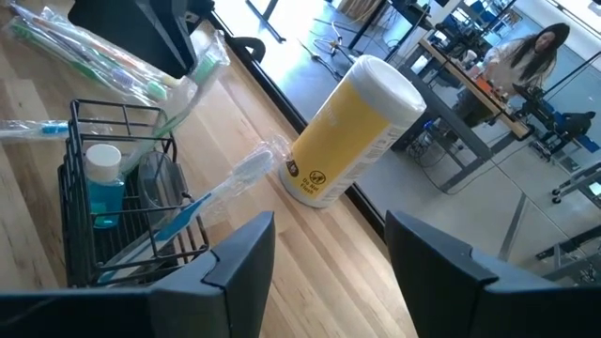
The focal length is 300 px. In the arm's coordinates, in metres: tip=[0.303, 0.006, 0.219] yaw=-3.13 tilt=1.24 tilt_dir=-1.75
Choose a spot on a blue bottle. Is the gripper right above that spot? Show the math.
Blue bottle: pixel (103, 183)
Spot straight below the gripper: below the image
Gap right in the image ≈ -0.107 m
Gap up in the image ≈ 0.093 m
Image right, in the arm's axes = (cos(yaw), sin(yaw)) = (cos(-3.13), sin(-3.13)) = (-1.000, -0.012)
Image up, in the arm's axes = (-sin(yaw), cos(yaw)) = (0.012, -1.000)
Move = gap right * image right + gap up * image up = -0.107 * (-1.000, -0.012) + 0.093 * (0.012, -1.000) = (0.108, -0.092) m
Target = tip + move = (0.303, 0.006) + (0.108, -0.092) = (0.411, -0.086) m
Length of the move = sqrt(0.108^2 + (-0.092)^2) = 0.142 m
Lined up (within 0.02 m)? 0.142 >= 0.02, so no
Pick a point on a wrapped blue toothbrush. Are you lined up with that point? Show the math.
Wrapped blue toothbrush: pixel (203, 203)
Spot straight below the gripper: below the image
Gap right in the image ≈ -0.035 m
Gap up in the image ≈ 0.081 m
Image right, in the arm's axes = (cos(yaw), sin(yaw)) = (cos(-3.13), sin(-3.13)) = (-1.000, -0.012)
Image up, in the arm's axes = (-sin(yaw), cos(yaw)) = (0.012, -1.000)
Move = gap right * image right + gap up * image up = -0.035 * (-1.000, -0.012) + 0.081 * (0.012, -1.000) = (0.036, -0.081) m
Target = tip + move = (0.303, 0.006) + (0.036, -0.081) = (0.339, -0.075) m
Length of the move = sqrt(0.036^2 + (-0.081)^2) = 0.089 m
Lined up (within 0.02 m)? 0.089 >= 0.02, so no
